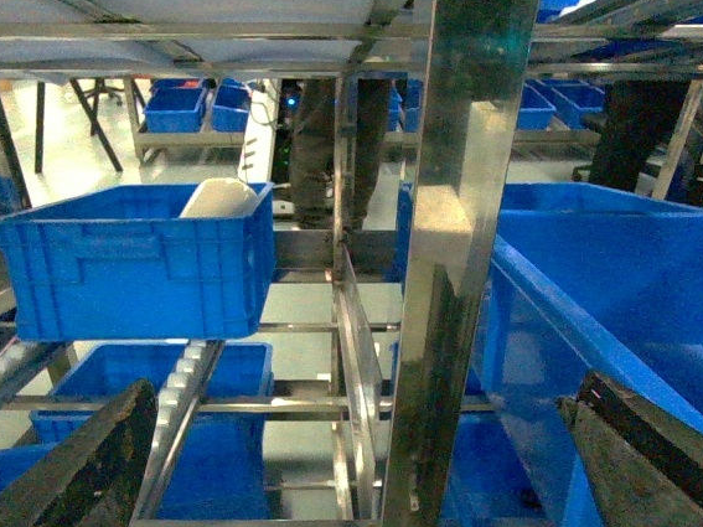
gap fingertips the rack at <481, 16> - 155mm.
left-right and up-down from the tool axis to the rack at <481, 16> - 50mm right / 61mm up.
